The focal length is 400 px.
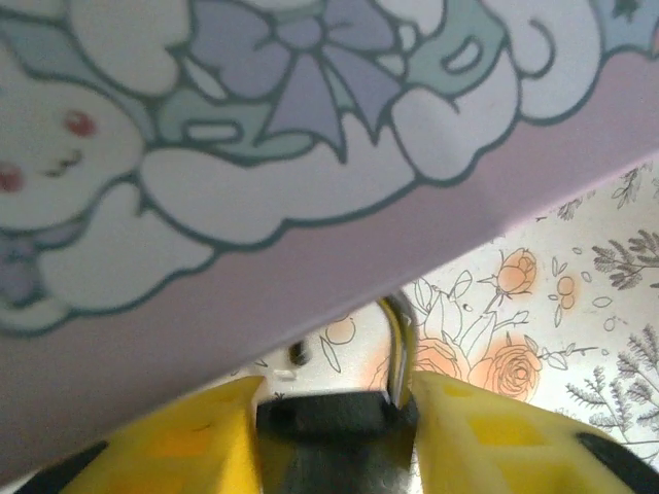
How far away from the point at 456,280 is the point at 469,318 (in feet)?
0.05

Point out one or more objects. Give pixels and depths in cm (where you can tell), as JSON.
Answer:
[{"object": "black padlock", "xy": [330, 417], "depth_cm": 8.6}, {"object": "pale blue picture tin", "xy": [310, 154]}]

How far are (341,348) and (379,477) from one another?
4.5cm

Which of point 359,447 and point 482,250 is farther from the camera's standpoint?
point 482,250

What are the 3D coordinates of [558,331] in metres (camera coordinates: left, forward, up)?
(-0.089, 0.157, -0.033)

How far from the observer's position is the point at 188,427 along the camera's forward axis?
7.2 cm

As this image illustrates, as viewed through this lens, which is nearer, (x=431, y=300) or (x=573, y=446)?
(x=573, y=446)

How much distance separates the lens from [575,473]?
0.183 ft

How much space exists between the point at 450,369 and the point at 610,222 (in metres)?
0.09

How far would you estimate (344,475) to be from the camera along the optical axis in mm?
79

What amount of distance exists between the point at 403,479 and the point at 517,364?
84 mm

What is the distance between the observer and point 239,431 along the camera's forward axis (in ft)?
0.23

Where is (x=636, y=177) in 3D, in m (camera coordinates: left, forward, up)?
(-0.129, 0.169, 0.030)

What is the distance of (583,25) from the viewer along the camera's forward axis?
5.1 centimetres

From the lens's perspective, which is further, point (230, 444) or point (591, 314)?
point (591, 314)

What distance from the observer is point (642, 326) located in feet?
0.58

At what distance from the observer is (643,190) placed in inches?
6.72

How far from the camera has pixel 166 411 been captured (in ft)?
0.24
